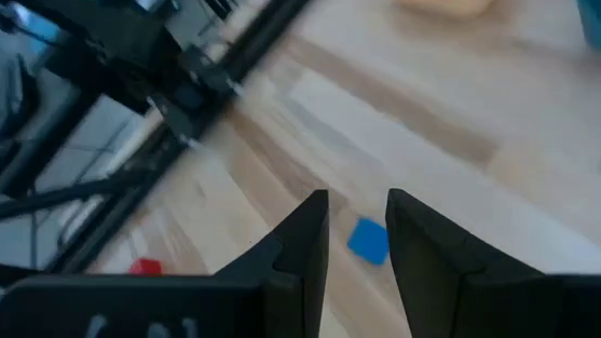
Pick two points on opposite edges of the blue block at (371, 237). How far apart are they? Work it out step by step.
True size ≈ 3.1 cm
Edge pixels: (362, 257), (378, 225)
Apparent size = √((378 − 362)² + (257 − 225)²) = 36 px
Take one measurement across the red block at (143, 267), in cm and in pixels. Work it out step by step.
True size ≈ 3.6 cm
Edge pixels: (131, 267), (161, 267)
Apparent size = 161 − 131 = 30 px
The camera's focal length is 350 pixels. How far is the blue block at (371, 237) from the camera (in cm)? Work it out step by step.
Depth = focal length × true size / apparent size = 350 × 3.1 / 36 = 30.1 cm
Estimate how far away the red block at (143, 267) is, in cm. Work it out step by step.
Depth = focal length × true size / apparent size = 350 × 3.6 / 30 = 42.0 cm
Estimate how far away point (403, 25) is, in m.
0.424
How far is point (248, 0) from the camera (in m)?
0.647
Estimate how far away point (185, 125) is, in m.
0.526
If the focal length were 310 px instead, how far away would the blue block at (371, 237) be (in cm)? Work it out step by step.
Depth = focal length × true size / apparent size = 310 × 3.1 / 36 = 26.7 cm
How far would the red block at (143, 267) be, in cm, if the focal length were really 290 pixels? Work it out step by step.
Depth = focal length × true size / apparent size = 290 × 3.6 / 30 = 34.8 cm
